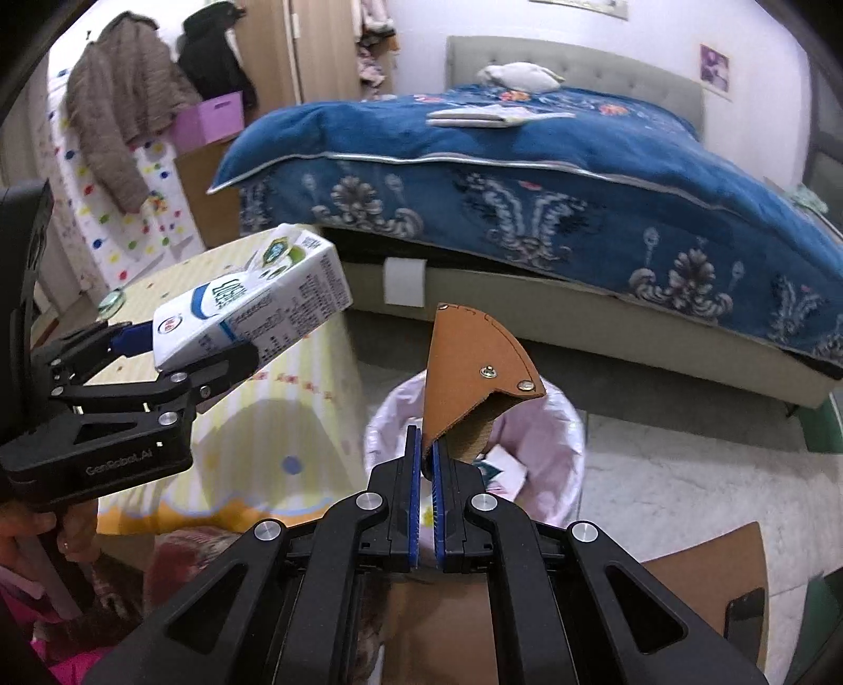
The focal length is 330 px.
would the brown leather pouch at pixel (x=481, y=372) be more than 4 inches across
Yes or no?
No.
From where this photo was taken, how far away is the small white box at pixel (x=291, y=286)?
5.6 inches.
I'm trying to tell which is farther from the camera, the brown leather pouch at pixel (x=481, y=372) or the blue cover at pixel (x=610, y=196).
The blue cover.
